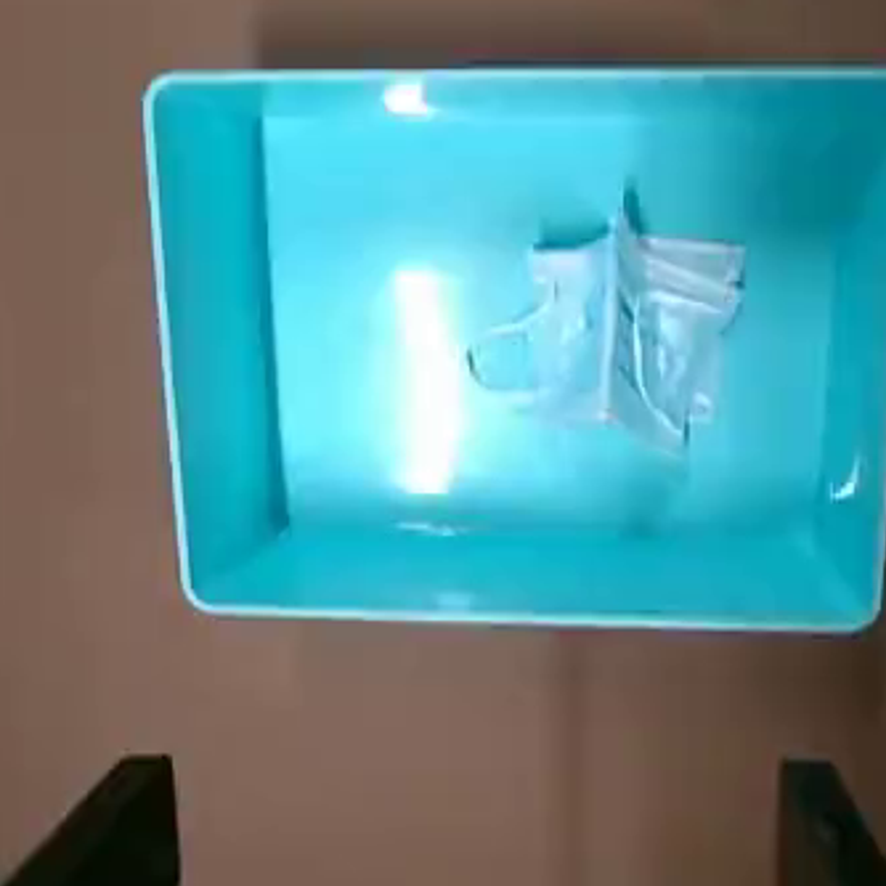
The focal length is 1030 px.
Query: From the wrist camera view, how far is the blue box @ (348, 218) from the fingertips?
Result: 42.3 cm
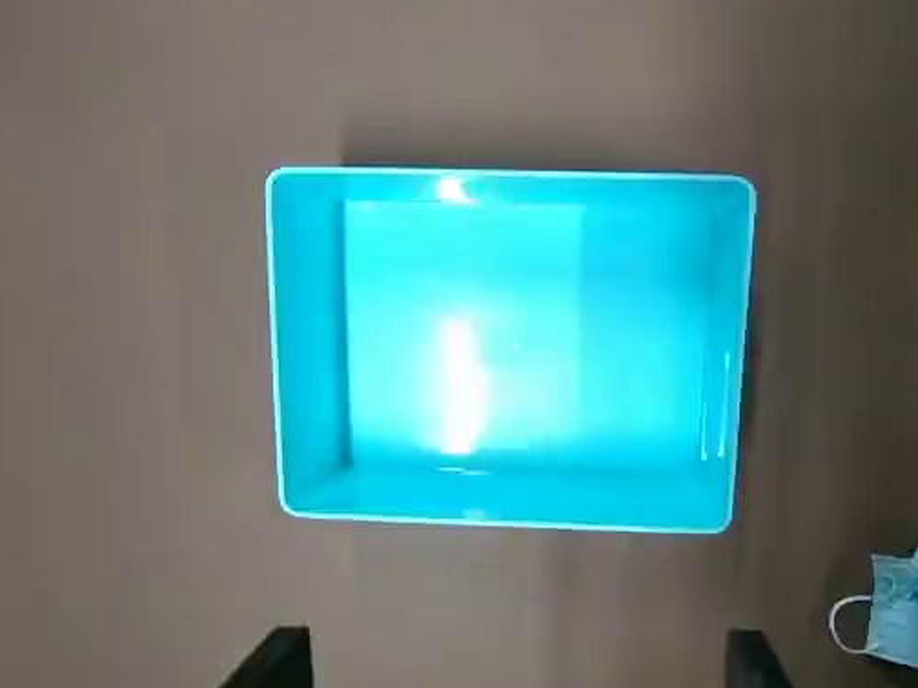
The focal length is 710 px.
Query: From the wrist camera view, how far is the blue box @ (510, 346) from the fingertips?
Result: 43.3 cm
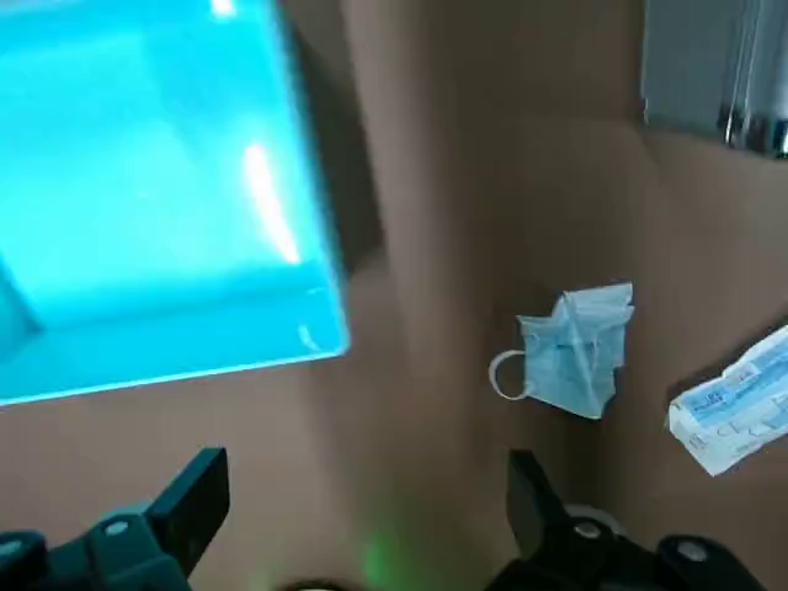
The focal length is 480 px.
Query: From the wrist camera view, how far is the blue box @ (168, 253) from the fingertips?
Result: 33.0 cm
